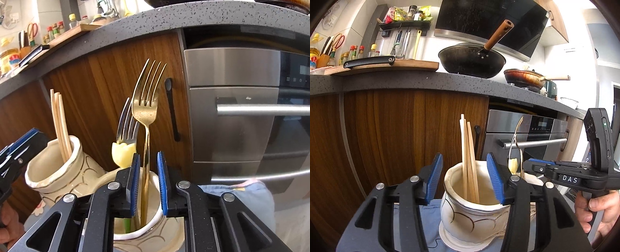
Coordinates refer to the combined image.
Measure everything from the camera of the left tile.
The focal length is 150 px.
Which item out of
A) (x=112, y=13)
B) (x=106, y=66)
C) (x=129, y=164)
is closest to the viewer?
(x=129, y=164)

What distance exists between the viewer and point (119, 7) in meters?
0.656

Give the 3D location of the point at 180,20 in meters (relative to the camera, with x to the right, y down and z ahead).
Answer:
(0.043, -0.169, 0.190)

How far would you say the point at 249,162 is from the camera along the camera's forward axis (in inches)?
13.56

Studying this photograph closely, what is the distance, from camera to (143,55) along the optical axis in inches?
10.68

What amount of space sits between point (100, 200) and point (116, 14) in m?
0.918

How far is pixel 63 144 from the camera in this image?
157 millimetres

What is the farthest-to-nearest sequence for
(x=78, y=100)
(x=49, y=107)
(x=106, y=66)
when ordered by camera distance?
(x=49, y=107)
(x=78, y=100)
(x=106, y=66)

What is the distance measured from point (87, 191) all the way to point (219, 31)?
34.6cm

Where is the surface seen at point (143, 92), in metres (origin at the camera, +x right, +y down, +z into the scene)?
(-0.011, -0.031, 0.136)

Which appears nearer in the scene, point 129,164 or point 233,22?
point 129,164

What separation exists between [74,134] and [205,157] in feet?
1.505

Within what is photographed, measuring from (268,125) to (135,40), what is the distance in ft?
1.144

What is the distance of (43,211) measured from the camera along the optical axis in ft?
0.699

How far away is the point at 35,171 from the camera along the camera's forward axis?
127 millimetres

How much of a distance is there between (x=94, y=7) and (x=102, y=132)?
86.7cm

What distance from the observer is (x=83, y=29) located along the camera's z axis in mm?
218

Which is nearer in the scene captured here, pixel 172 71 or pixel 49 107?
pixel 172 71

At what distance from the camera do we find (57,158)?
0.160 meters

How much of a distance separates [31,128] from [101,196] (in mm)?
496

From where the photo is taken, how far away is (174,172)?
0.096 meters

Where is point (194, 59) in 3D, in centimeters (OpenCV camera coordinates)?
(7.5, -12.4, 24.8)

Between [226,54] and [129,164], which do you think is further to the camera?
[226,54]
